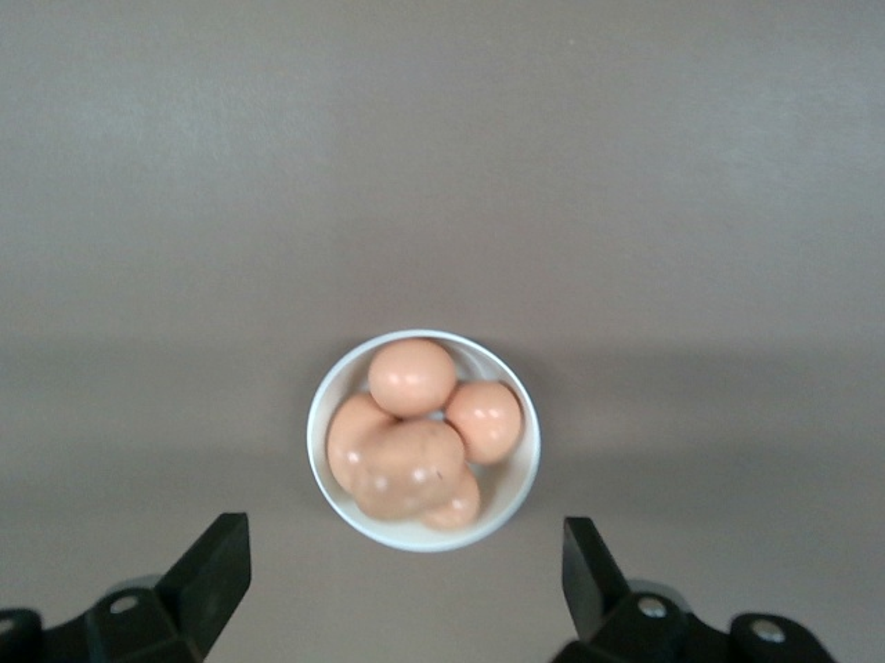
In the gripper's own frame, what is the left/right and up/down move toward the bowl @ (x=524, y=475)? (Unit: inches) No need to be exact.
It's 2 inches to the right and 1 inch down in the gripper's frame.
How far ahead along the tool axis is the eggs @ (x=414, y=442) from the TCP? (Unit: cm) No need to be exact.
About 8 centimetres, forward only.
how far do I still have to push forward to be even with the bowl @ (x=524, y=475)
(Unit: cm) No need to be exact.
11 centimetres forward.
